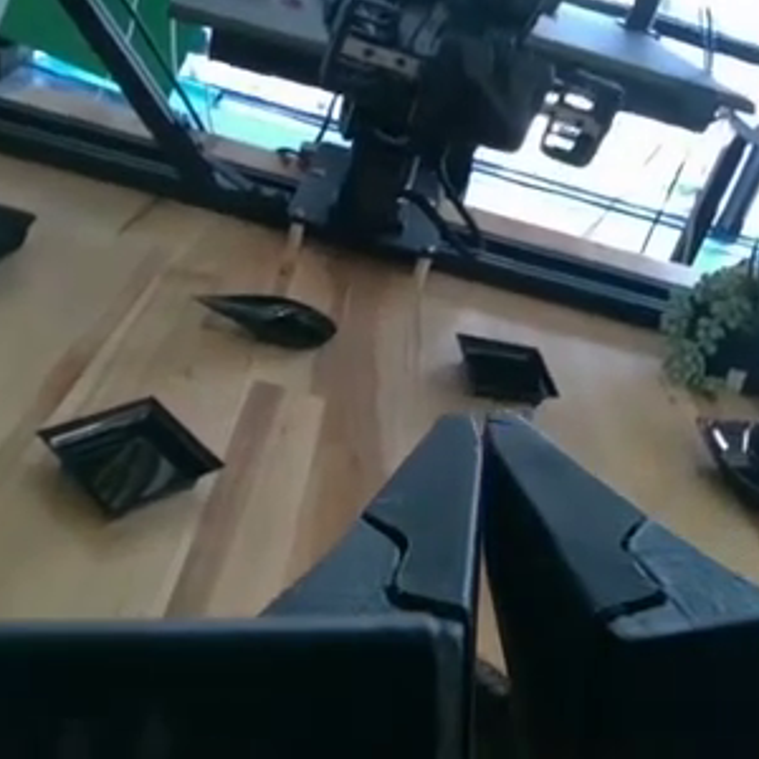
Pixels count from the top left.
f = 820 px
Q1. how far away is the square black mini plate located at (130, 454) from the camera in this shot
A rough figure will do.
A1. 388 mm

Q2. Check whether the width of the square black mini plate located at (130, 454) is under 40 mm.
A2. Nope

